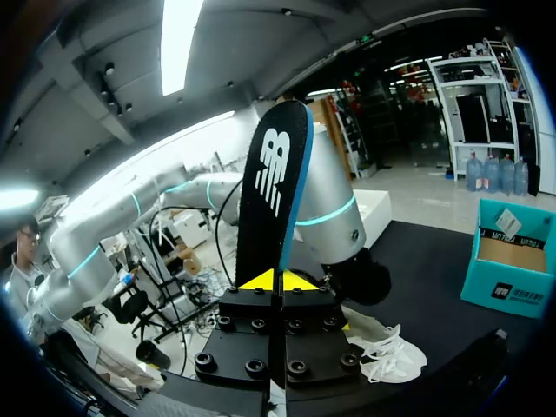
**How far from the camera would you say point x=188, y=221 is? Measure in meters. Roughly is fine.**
Around 3.43 m.

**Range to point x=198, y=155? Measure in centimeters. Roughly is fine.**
Around 426 cm.

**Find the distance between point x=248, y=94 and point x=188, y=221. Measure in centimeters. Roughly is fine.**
Around 387 cm.

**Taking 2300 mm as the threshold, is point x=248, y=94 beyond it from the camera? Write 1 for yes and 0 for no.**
1

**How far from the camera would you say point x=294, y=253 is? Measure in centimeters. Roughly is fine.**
Around 83 cm.

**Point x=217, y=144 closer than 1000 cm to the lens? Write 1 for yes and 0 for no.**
1

